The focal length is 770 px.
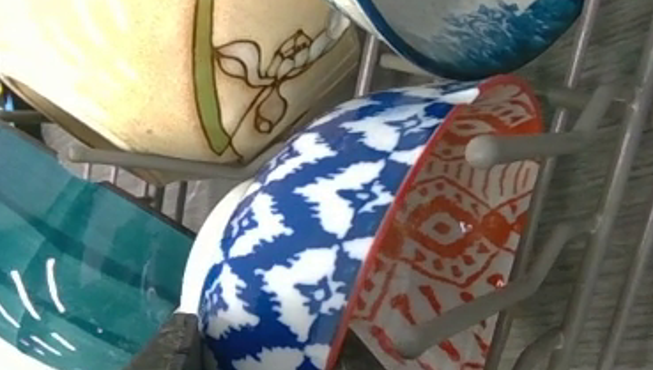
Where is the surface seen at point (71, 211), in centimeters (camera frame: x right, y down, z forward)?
(-6.5, 0.7, 19.1)

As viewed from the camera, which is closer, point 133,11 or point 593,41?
point 133,11

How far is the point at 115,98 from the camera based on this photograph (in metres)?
0.20

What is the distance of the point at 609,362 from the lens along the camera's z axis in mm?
212

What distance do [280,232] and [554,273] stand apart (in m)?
0.12

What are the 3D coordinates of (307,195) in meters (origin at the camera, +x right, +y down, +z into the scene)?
(-0.004, 0.002, 0.133)

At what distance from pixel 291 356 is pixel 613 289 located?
0.413ft

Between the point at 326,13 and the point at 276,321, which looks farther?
the point at 326,13

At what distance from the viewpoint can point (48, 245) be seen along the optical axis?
0.19 metres

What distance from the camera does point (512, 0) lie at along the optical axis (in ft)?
0.60

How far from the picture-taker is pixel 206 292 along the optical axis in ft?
0.46

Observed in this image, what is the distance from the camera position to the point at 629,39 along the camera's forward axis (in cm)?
21.5

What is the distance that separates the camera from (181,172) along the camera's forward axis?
0.21 m

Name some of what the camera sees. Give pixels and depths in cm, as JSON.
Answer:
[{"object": "teal bowl", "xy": [32, 282], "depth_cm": 19.0}]

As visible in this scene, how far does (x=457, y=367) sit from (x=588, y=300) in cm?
3.9

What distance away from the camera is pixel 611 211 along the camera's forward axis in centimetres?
18.8

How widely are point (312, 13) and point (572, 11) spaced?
6.3 cm

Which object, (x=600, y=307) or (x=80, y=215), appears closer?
(x=80, y=215)
